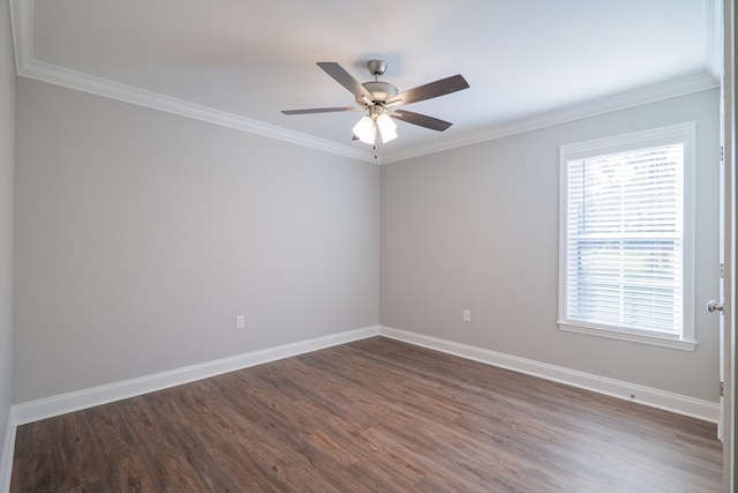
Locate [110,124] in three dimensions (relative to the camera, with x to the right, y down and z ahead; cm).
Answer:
(-205, -97, 278)

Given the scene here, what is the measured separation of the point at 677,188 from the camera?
266 centimetres

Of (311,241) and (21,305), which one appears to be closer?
(21,305)

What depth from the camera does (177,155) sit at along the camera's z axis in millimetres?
3121

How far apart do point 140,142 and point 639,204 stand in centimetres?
413

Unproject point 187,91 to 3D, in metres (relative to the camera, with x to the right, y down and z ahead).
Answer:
(-1.49, -1.27, 2.88)

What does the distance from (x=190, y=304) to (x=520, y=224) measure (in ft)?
10.8

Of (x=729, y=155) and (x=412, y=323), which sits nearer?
(x=729, y=155)

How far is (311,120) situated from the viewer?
11.5ft

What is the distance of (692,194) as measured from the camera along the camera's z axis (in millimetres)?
2566

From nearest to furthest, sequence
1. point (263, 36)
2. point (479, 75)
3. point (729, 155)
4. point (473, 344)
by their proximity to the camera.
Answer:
point (729, 155)
point (263, 36)
point (479, 75)
point (473, 344)

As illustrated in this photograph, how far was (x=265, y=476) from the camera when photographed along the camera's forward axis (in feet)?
6.29

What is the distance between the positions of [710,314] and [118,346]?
14.7 ft

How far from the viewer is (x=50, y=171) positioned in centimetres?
252

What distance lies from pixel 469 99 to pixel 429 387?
2517 mm

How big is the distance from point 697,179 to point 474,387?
2339 millimetres

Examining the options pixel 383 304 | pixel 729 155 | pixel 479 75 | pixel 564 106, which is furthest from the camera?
pixel 383 304

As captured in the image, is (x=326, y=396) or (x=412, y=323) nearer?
(x=326, y=396)

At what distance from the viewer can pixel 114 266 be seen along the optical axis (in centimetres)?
279

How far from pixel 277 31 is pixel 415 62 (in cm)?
93

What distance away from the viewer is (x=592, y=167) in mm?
3105

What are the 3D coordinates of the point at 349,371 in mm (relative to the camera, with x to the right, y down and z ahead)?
(-190, 1244, 3498)

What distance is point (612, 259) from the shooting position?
118 inches
